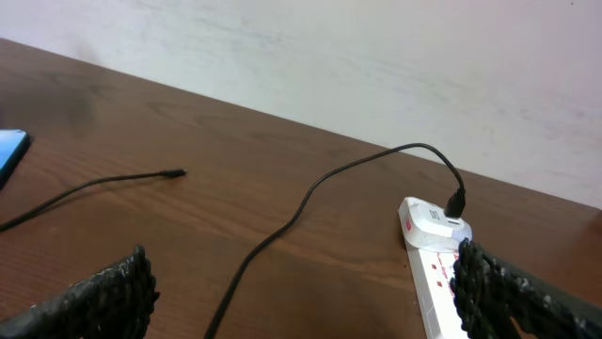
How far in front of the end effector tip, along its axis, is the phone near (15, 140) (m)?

Estimated 0.265 meters.

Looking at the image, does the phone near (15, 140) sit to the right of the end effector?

Nope

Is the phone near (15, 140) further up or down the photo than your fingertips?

The phone near (15, 140) is further up in the photo.

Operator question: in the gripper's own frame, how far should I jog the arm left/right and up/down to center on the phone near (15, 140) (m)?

Move 0.337 meters left and 0.048 meters down.

